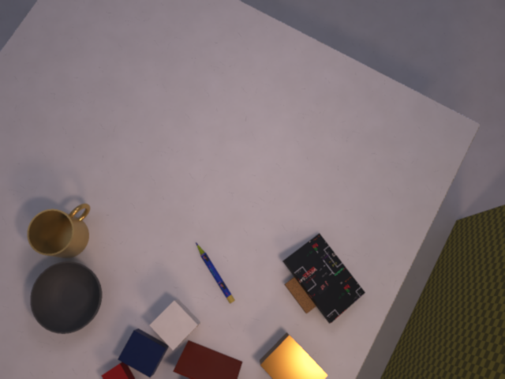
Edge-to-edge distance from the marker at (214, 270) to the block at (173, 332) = 6.8 centimeters
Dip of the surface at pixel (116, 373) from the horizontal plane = 0°
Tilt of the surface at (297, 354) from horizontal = 0°
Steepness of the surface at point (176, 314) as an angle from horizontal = 0°
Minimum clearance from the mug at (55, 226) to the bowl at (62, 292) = 1.1 centimeters
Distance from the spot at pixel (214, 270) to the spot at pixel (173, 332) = 14.4 centimeters
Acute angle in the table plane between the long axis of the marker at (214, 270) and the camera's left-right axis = 57°
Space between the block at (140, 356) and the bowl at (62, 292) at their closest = 7.7 centimeters
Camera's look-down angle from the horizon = 79°
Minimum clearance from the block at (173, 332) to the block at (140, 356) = 1.1 centimeters
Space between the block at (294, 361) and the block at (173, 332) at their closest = 13.6 centimeters
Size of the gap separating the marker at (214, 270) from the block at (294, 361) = 11.6 centimeters
